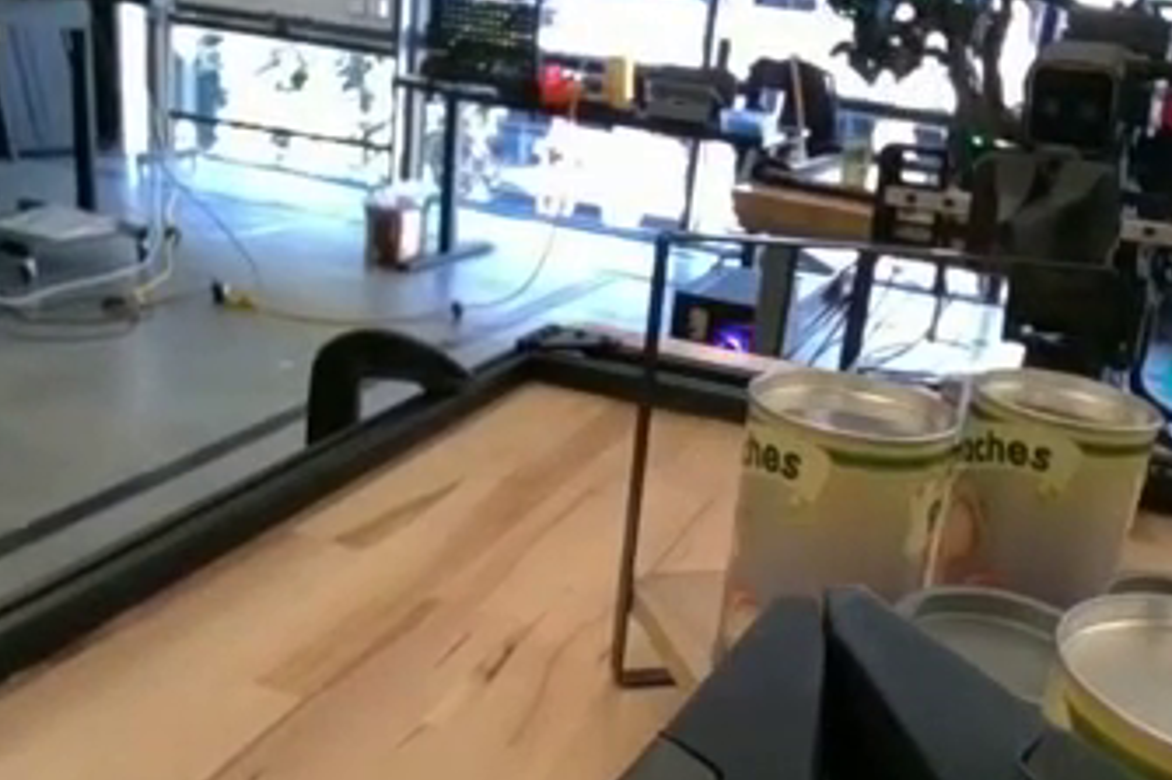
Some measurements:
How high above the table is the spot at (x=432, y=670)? ~0.000 metres
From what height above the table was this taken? ~0.245 metres
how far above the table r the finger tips ~0.192 metres
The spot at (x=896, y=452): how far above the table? ~0.139 metres
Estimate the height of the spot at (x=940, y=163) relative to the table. ~0.201 metres
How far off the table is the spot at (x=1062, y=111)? ~0.236 metres
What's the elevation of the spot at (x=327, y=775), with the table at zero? ~0.000 metres
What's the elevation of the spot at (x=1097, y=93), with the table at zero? ~0.247 metres
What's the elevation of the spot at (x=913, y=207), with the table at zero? ~0.176 metres
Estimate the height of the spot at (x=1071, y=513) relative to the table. ~0.112 metres
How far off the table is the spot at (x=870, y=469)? ~0.133 metres
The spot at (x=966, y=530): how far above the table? ~0.093 metres
